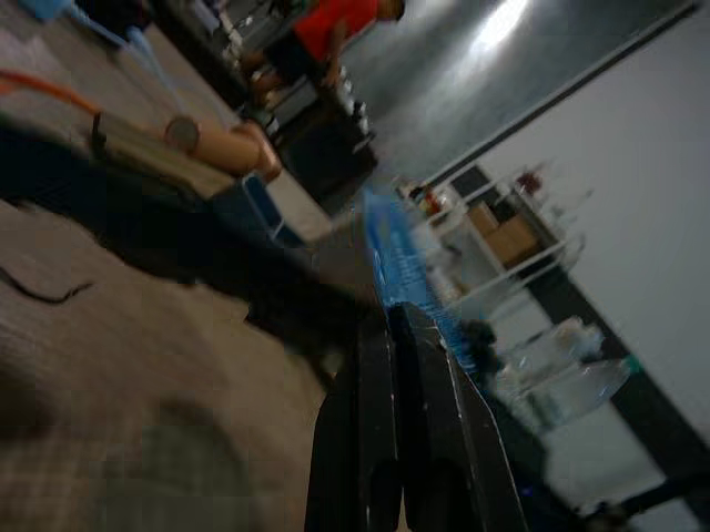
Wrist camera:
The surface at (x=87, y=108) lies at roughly 0.273 metres from the camera.
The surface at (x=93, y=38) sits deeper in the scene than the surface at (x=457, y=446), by 0.279 metres.
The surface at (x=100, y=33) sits 0.359 metres from the camera.
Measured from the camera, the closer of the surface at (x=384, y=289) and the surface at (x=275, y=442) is the surface at (x=384, y=289).
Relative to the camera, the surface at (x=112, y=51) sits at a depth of 0.361 metres.
